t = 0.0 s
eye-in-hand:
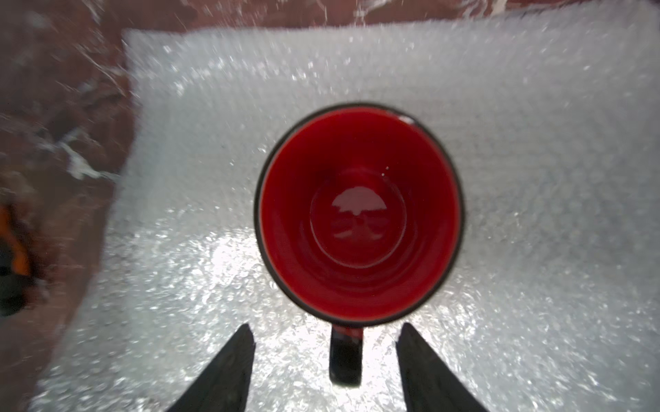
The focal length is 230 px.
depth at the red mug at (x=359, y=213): 176 millimetres
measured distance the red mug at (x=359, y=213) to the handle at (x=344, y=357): 94 millimetres
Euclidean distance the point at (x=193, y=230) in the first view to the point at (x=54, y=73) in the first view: 253 millimetres
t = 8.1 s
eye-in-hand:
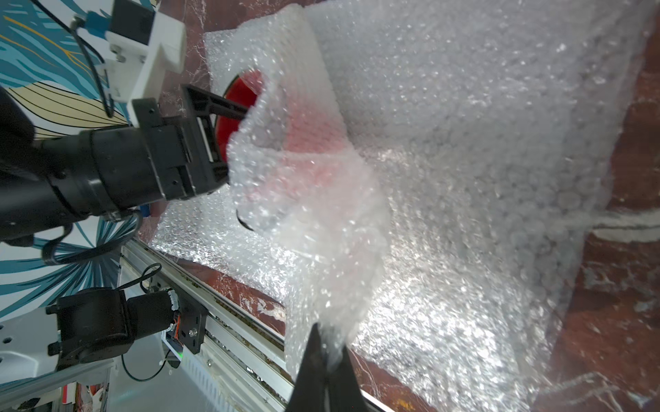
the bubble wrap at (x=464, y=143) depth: 173 millimetres
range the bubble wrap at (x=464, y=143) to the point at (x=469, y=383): 163 millimetres
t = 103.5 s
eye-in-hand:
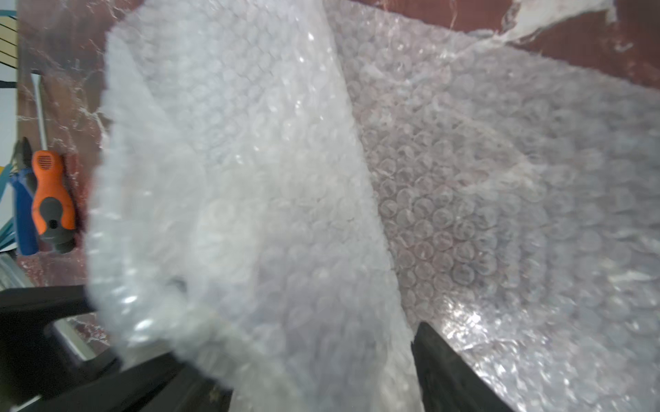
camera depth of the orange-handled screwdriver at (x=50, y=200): 258 millimetres
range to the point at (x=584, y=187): 99 millimetres
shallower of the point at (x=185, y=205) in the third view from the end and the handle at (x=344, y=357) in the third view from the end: the handle at (x=344, y=357) in the third view from the end
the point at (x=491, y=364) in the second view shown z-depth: 160 millimetres
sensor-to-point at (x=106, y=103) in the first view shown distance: 241 millimetres
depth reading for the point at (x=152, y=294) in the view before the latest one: 387 millimetres
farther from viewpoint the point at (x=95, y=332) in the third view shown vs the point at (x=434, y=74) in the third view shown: the point at (x=95, y=332) in the third view shown
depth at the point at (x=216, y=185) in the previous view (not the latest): 156 millimetres
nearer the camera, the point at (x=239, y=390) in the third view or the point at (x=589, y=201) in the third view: the point at (x=239, y=390) in the third view
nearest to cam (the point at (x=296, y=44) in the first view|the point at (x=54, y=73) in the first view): the point at (x=296, y=44) in the first view
